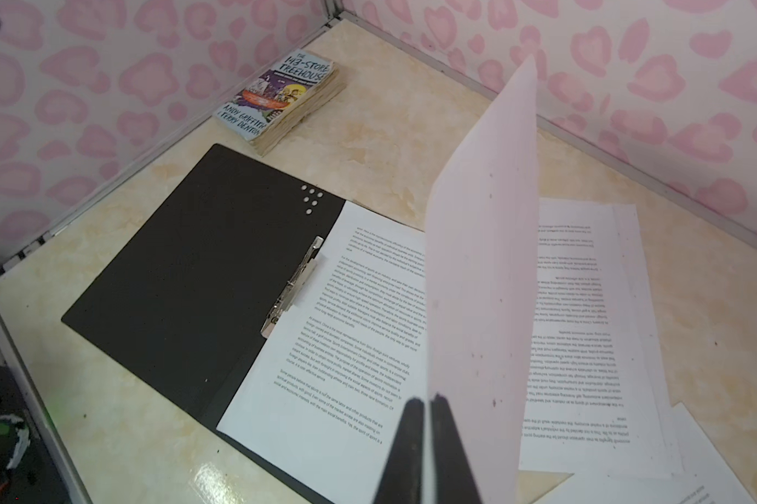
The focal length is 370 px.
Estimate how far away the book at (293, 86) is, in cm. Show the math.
Actual span ≈ 19.5 cm
Opposite edges: (238, 133), (326, 59)
Span in the image = √((326 − 238)² + (133 − 59)²) = 115 px
Depth = focal length × actual span / span in the image = 370 × 19.5 / 115 = 62.7 cm
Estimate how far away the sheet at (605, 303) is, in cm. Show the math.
Actual span ≈ 29.7 cm
Opposite edges: (595, 471), (612, 208)
Span in the image = √((612 − 595)² + (471 − 208)²) = 264 px
Depth = focal length × actual span / span in the image = 370 × 29.7 / 264 = 41.6 cm
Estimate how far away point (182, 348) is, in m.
0.46
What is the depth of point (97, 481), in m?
0.40
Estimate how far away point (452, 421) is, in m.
0.08
